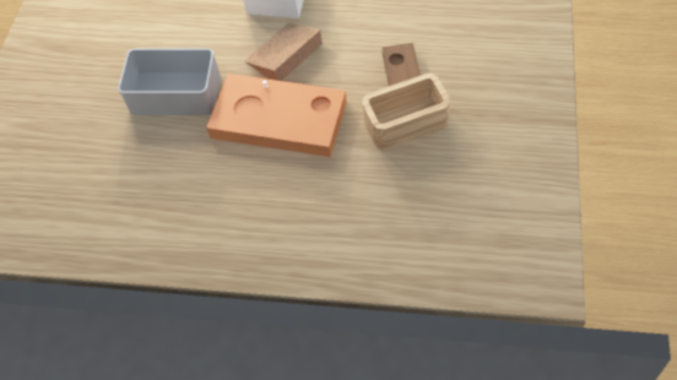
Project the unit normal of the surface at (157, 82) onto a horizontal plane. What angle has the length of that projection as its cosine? 90 deg
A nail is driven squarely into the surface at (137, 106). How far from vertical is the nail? 90 deg
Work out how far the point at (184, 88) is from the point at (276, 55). 140mm
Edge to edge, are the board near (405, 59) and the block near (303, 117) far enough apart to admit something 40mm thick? yep
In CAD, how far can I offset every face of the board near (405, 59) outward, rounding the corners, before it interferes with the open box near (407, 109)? 7mm
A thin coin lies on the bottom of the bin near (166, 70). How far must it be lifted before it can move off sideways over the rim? 51mm
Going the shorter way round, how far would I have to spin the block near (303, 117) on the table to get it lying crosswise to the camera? 13 deg
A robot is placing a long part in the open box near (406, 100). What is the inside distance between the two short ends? 93mm
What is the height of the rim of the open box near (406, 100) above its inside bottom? 41mm
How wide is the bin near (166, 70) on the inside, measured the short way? 74mm
